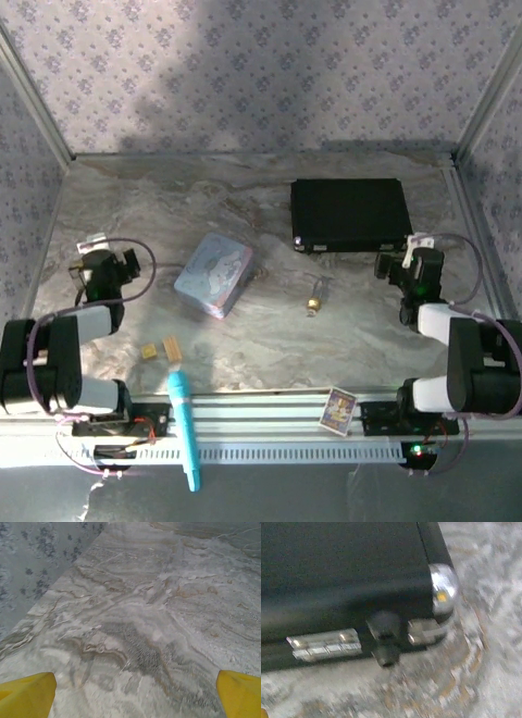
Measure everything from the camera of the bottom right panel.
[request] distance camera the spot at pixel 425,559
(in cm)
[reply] approx. 12.3 cm
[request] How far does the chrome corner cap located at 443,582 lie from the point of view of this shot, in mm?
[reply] approx. 120 mm
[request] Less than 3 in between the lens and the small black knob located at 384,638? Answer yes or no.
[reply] no
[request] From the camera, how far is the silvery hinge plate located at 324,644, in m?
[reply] approx. 0.127 m
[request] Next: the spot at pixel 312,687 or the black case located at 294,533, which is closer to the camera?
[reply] the black case located at 294,533
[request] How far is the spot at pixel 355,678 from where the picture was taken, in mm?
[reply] approx. 164 mm
